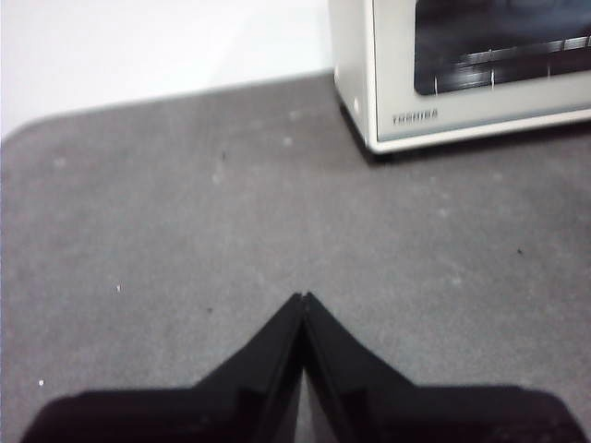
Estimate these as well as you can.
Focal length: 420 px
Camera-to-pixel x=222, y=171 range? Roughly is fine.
around 0.45 m
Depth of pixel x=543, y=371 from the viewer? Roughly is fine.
around 0.22 m
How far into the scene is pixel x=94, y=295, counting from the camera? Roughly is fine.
around 0.31 m
